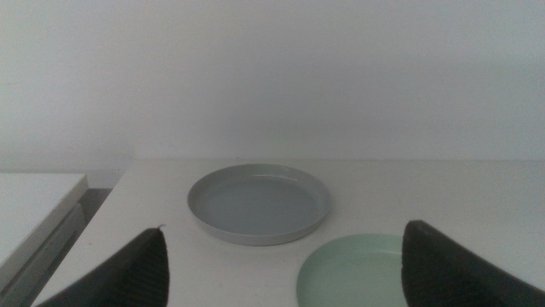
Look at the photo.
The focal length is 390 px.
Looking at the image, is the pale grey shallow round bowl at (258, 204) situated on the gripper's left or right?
left

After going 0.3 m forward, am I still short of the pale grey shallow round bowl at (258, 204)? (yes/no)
yes

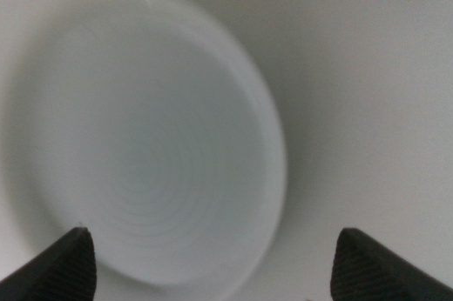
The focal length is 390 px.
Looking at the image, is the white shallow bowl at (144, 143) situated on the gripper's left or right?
left

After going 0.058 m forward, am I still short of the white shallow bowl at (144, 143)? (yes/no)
yes

